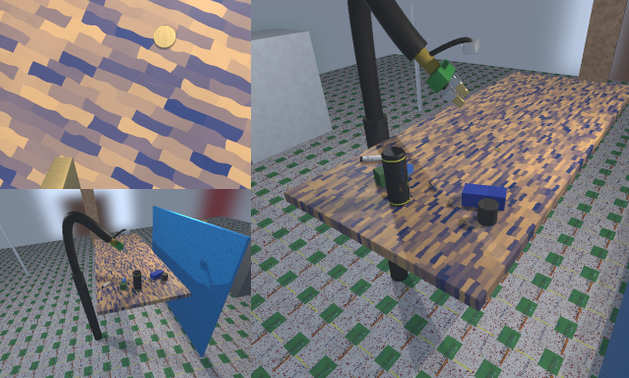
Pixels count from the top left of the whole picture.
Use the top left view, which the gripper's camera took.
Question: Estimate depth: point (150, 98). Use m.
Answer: 0.285 m

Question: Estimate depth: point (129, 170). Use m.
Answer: 0.281 m

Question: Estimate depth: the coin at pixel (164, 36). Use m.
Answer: 0.287 m

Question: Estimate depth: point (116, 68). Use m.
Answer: 0.294 m

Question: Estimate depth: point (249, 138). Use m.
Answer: 0.265 m

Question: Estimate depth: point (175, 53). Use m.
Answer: 0.285 m

